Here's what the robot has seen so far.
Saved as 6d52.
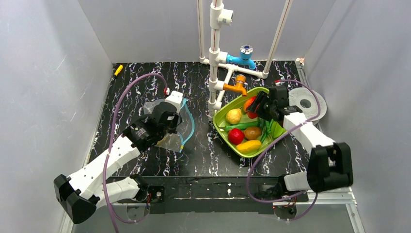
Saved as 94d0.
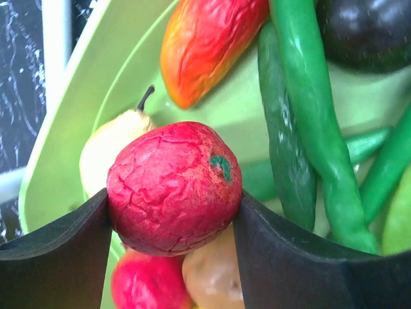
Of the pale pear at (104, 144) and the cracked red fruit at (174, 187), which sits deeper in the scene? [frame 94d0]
pale pear
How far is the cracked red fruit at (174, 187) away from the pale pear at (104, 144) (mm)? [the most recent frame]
107
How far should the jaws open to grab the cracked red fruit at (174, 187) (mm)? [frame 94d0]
64
